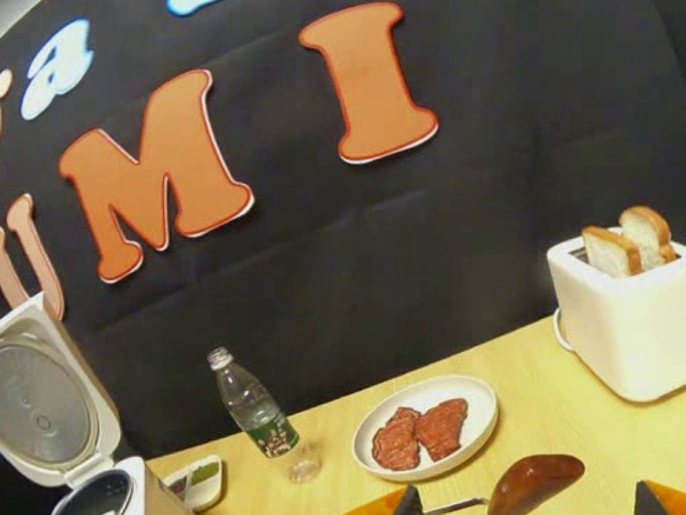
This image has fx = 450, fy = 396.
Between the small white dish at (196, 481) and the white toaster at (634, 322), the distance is 27.3 inches.
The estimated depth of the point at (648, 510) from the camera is 3.6 inches.
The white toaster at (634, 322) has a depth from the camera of 12.4 inches.
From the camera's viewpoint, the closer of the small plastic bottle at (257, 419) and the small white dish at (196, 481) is the small plastic bottle.
